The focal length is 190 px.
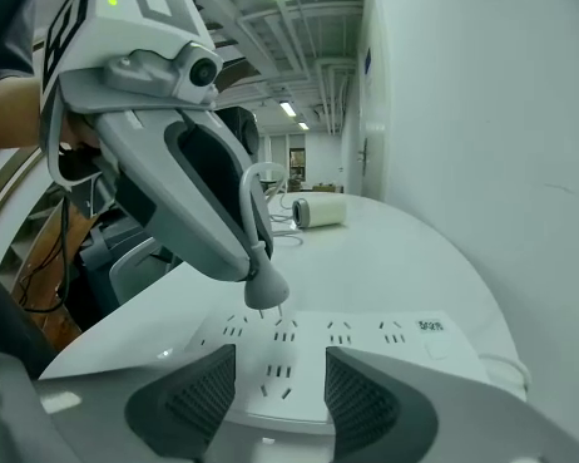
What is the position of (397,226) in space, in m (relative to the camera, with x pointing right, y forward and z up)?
(0.270, 0.443, 0.017)

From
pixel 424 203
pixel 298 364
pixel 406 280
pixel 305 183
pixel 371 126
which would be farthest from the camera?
pixel 305 183

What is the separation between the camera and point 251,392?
91 mm

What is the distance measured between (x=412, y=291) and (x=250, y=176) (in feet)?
0.752

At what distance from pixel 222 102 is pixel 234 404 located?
15.102 feet

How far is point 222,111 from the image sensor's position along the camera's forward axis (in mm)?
2134

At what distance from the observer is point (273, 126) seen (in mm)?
4180

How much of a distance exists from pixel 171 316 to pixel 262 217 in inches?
6.42

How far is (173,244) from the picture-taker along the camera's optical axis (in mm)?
96

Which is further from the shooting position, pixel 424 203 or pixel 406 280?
pixel 424 203

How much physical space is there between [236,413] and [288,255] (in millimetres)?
249

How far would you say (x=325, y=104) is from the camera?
10.876 feet

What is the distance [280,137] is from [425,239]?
4534 millimetres

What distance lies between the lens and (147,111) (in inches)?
3.60

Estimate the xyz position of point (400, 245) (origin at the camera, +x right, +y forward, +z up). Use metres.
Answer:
(0.214, 0.340, -0.022)

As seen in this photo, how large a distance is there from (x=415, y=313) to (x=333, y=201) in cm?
32.3

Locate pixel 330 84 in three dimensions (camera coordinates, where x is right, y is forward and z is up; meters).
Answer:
(0.620, 2.545, 2.230)

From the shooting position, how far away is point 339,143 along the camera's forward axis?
165.39 inches

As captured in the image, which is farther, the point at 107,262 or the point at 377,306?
the point at 107,262

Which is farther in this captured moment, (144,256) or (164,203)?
(144,256)

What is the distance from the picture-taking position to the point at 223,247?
0.098 meters

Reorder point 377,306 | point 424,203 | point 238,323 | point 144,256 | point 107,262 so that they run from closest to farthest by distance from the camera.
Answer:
point 238,323 < point 377,306 < point 424,203 < point 107,262 < point 144,256

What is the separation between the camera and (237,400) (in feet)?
0.281
